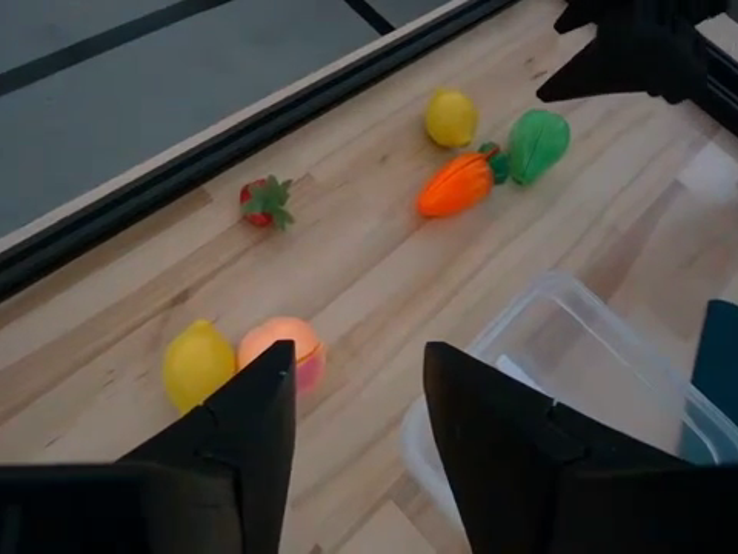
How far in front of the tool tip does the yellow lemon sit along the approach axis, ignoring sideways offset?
154 millimeters in the pointing direction.
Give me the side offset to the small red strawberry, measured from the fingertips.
Roughly 47 millimeters to the left.
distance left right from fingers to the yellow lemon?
Just about 77 millimeters to the left.
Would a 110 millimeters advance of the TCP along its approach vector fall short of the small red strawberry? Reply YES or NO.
YES
